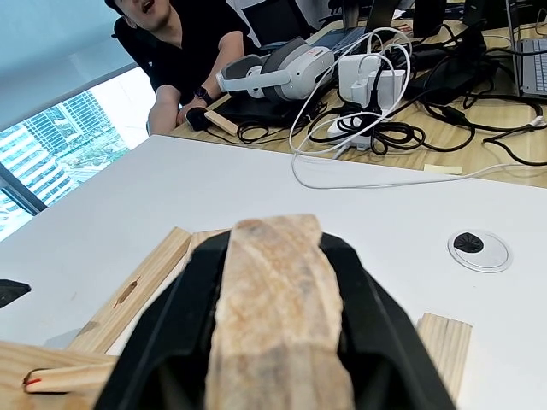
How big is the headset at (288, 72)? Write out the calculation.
Real span ≈ 22.5 cm
Edges: (237, 91), (333, 56)
Span in pixels = √((333 − 237)² + (91 − 56)²) = 102 px
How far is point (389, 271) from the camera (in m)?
0.257
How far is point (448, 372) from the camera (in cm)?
17.8
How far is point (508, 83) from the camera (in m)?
0.418
